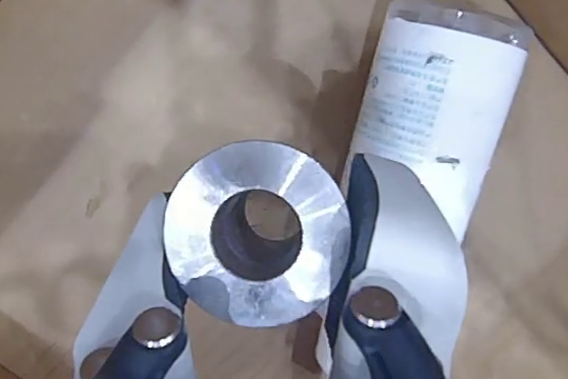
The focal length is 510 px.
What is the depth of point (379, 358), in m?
0.080
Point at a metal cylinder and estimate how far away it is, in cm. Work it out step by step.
Location: (256, 268)
Edge pixels: (256, 140), (256, 326)
Size in the image = 326 - 140 = 186 px
True size ≈ 3.6 cm
Depth = focal length · true size / size in the image = 510 · 3.6 / 186 = 9.9 cm
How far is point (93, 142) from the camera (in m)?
0.173
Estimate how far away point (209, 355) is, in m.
0.197
